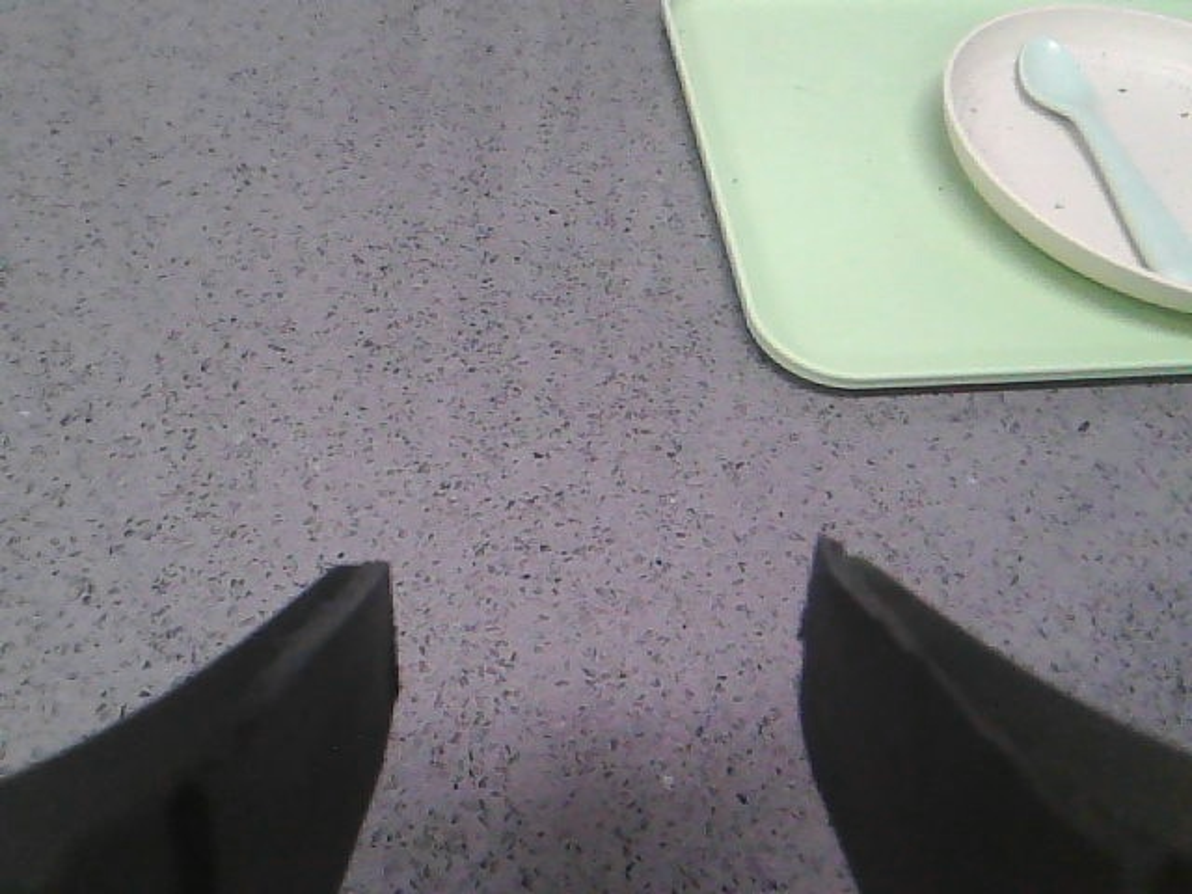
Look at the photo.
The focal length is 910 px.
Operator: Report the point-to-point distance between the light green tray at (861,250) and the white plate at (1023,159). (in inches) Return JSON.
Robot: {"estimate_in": 4.1}
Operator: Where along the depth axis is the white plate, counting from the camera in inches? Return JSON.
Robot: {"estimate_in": 16.1}
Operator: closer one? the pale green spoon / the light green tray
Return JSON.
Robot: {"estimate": "light green tray"}
